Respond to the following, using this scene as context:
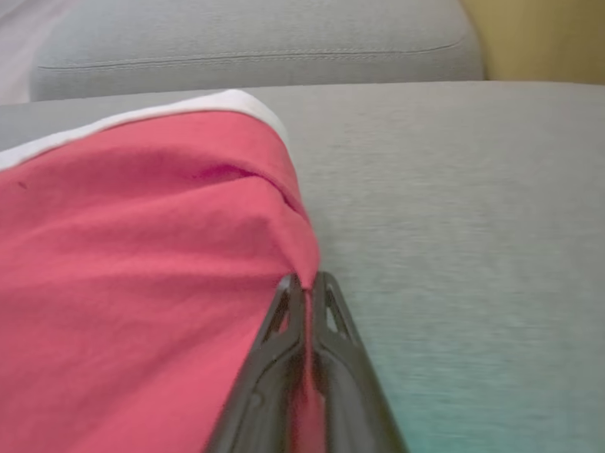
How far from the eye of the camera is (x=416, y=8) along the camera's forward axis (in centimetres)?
44.7

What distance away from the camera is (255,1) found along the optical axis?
1.493 feet

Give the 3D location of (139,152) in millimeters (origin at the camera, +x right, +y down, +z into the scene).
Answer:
(-60, -27, 141)

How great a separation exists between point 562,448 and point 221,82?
1.398 feet

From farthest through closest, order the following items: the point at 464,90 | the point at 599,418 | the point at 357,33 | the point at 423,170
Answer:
the point at 357,33
the point at 464,90
the point at 423,170
the point at 599,418

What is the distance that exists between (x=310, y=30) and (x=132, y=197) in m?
0.347

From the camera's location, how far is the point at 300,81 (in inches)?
16.62

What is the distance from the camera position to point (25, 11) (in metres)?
1.643

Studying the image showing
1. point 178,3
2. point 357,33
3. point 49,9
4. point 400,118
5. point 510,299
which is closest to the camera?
point 510,299

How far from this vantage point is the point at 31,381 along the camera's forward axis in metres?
0.109

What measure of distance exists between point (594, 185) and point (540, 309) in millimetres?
93

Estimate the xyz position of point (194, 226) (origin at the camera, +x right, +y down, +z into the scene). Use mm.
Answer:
(-37, 0, 129)

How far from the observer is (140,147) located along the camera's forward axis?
141 millimetres

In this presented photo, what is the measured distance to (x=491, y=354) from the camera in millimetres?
131

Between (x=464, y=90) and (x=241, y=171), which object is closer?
(x=241, y=171)

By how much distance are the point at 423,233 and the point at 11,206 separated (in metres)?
0.170

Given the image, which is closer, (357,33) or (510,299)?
(510,299)

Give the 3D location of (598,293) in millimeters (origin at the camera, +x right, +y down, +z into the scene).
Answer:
(118, 27, 147)

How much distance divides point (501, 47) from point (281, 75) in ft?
0.817

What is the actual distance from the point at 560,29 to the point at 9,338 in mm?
477

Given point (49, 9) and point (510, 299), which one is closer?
point (510, 299)

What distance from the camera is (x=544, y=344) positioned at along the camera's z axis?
133 mm

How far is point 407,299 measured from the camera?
147 millimetres
